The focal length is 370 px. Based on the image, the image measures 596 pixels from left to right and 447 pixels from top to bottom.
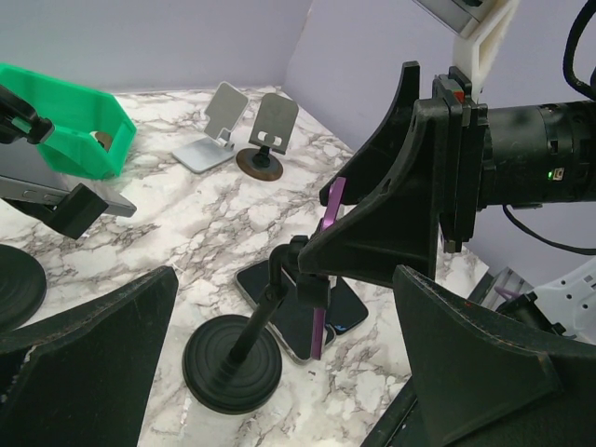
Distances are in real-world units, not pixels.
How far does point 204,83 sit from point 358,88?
1.210 feet

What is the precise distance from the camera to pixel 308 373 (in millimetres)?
443

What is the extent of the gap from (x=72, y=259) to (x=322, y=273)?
343 mm

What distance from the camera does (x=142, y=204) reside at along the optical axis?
20.66 inches

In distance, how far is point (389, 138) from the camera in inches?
10.28

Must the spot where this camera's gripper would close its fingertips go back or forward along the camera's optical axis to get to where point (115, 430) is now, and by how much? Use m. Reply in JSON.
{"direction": "back", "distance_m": 0.050}

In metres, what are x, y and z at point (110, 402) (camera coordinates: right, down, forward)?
(-0.051, 0.047, 0.097)

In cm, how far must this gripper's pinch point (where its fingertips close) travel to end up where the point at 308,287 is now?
10.2

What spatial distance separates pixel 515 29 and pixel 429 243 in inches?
26.59

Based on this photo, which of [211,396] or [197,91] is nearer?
[211,396]

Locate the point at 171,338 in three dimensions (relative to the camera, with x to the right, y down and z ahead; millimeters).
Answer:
(-145, 124, 407)

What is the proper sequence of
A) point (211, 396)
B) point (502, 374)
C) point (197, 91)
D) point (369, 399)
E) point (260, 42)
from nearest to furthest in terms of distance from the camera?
1. point (502, 374)
2. point (211, 396)
3. point (369, 399)
4. point (197, 91)
5. point (260, 42)

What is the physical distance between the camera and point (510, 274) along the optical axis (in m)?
0.787

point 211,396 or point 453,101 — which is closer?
point 453,101

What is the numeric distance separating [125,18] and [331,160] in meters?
0.474

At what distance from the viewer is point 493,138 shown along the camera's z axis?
183 mm

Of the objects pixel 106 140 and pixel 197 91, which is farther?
pixel 197 91

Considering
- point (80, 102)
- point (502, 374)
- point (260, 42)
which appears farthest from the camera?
point (260, 42)

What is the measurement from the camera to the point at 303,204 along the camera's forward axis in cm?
67.6

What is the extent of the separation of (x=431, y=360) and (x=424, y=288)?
0.022 meters

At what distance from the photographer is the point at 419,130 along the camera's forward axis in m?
0.159

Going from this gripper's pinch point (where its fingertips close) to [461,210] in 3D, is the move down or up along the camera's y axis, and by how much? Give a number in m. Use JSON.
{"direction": "up", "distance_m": 0.028}

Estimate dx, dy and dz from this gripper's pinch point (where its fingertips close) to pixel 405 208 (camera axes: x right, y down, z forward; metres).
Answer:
(0.060, -0.029, 0.036)

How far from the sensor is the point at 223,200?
0.600 metres

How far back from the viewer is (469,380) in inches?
3.26

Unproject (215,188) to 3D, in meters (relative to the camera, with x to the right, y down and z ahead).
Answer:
(-0.143, -0.066, 0.612)

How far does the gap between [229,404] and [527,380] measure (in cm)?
36.6
